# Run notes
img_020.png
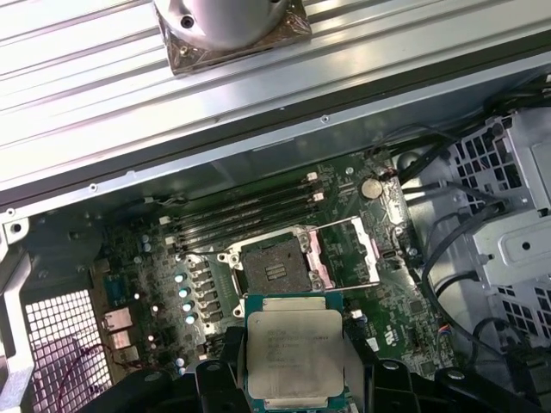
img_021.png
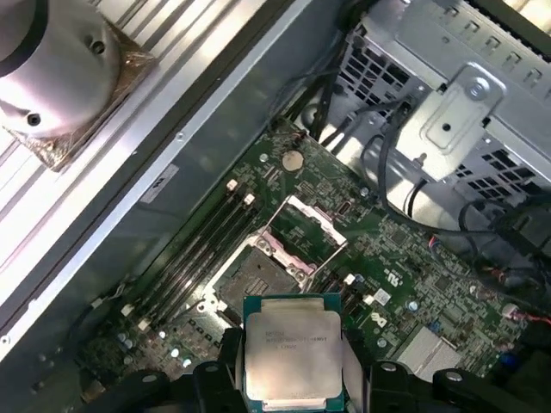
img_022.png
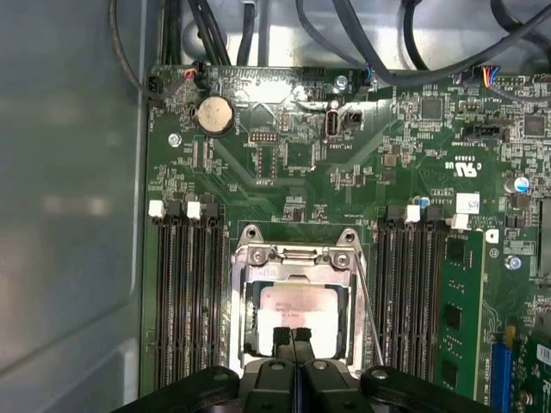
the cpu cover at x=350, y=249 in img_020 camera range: 34 centimetres
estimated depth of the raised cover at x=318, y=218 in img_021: 32 centimetres
